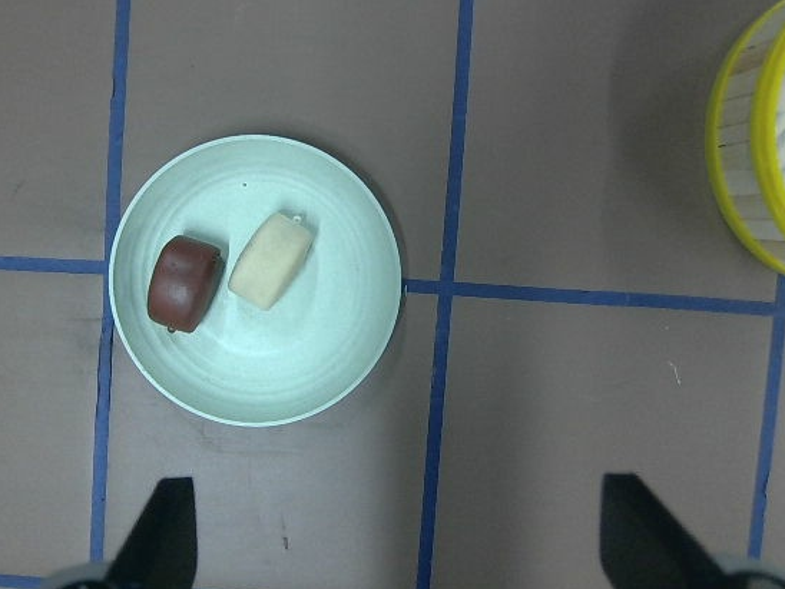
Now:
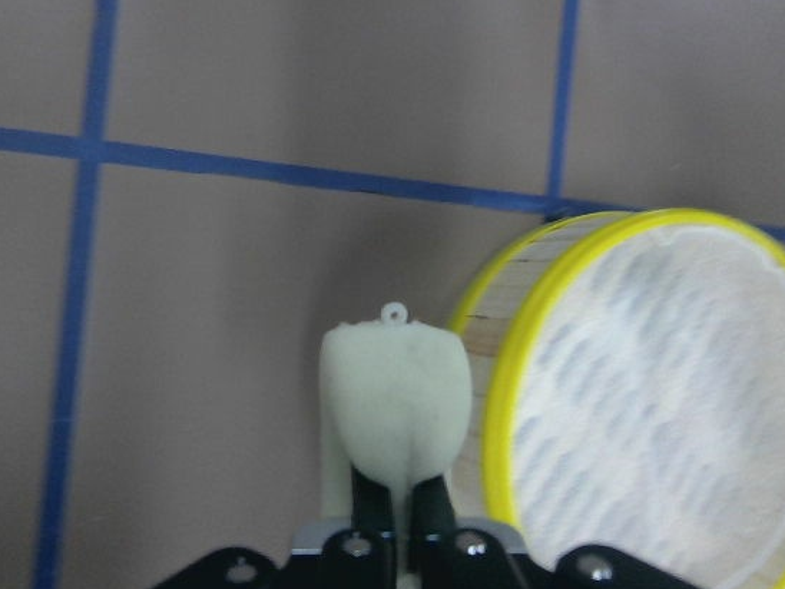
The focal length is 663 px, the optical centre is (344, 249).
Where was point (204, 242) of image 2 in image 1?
[551, 6]
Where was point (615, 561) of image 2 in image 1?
on the gripper
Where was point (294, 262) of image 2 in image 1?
[613, 18]
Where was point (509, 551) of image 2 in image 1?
on the gripper
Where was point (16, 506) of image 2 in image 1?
[441, 167]
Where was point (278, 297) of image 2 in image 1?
[602, 42]
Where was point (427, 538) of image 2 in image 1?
on the gripper
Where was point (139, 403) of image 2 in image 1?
[511, 110]
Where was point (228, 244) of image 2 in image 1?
[567, 6]
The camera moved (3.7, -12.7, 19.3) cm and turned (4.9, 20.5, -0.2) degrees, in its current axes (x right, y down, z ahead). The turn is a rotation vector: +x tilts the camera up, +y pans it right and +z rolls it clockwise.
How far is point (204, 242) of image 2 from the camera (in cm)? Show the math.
Match in image 1: (551, 6)
Lens distortion: small
Corrected for the turn = (551, 6) rotated by (-4.9, -20.5, 0.2) degrees = (306, 78)
Disparity in y = 78 − 242 = -164 px
Pixels from centre = 78 − 249 = -171 px
Depth = (focal length × move down − pixels from centre × move ahead) ÷ disparity = (663 × (-12.7) − (-171) × 19.3) ÷ (-164) = (-8420.1 − (-3300.3)) ÷ (-164) = -5119.8 ÷ (-164) = 31.2 cm
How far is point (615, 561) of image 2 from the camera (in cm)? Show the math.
Match in image 1: it moves with the camera, so can't triangulate
Depth by eye ≈ 10.5 cm
